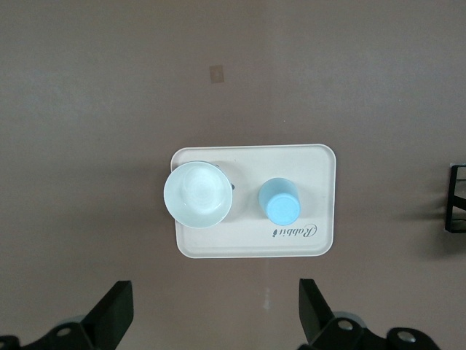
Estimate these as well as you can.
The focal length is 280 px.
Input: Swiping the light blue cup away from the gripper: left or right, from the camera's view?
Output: right
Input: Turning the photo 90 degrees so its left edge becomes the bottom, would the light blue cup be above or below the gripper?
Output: above
